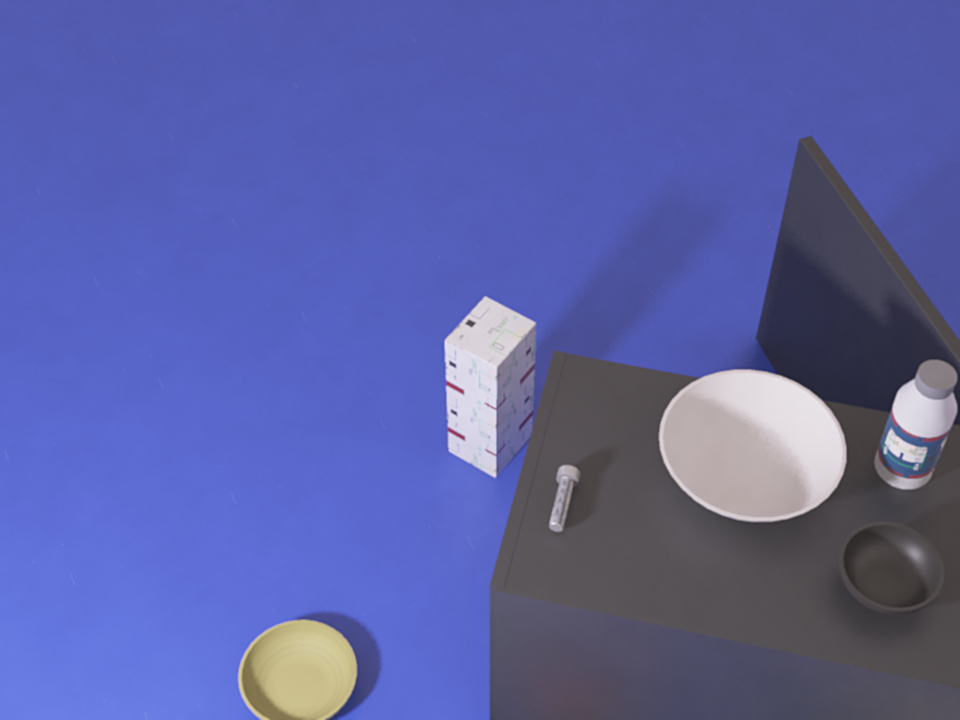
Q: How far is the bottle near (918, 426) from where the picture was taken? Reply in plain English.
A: 1.18 m.
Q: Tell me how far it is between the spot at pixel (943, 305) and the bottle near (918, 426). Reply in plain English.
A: Looks like 0.66 m.
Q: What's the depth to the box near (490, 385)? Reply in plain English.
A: It's roughly 1.52 m from the lens.
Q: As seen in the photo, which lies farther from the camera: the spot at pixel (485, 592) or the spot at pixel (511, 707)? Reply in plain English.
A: It would be the spot at pixel (485, 592).
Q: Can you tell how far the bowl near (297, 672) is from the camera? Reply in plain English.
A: Roughly 1.50 m.
